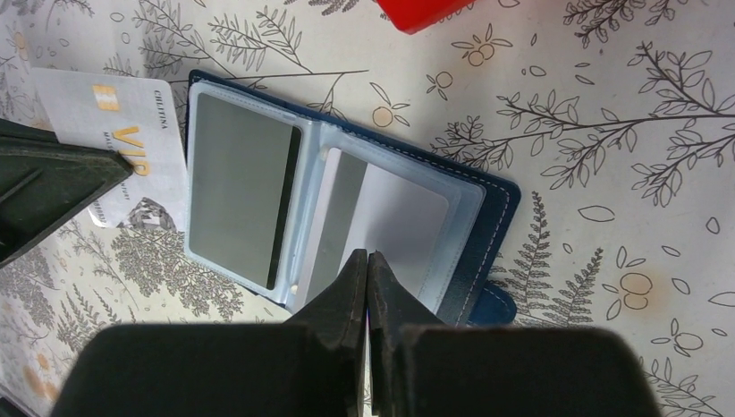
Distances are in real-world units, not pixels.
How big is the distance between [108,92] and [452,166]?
14.7 cm

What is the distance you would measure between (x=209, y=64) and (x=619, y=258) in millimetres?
191

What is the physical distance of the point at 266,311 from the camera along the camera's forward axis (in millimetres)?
215

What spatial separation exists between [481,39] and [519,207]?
0.059m

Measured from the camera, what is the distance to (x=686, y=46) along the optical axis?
0.348ft

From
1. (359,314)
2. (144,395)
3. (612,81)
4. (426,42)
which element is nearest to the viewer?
(144,395)

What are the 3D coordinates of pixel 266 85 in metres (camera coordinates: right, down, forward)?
(-0.046, -0.055, 0.174)

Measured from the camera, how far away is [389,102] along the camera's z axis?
0.150 meters

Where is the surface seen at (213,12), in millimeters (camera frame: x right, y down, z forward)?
(-71, -89, 177)

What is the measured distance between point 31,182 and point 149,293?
0.113 metres

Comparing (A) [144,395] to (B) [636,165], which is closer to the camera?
(A) [144,395]

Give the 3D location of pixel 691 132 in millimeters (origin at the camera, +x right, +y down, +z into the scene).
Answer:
(94, -22, 110)

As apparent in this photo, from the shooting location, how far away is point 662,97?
0.365 feet

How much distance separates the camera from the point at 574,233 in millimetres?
132

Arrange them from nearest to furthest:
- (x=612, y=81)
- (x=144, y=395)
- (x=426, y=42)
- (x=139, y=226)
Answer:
(x=144, y=395)
(x=612, y=81)
(x=426, y=42)
(x=139, y=226)

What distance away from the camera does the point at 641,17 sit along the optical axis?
0.109m

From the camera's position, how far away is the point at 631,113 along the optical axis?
115 mm

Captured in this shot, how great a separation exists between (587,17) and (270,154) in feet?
0.416

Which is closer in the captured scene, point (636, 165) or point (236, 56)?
point (636, 165)

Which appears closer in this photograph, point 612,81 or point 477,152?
point 612,81

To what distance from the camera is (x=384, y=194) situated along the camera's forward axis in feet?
0.490

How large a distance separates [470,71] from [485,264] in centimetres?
7.0

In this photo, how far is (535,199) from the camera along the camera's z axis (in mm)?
135
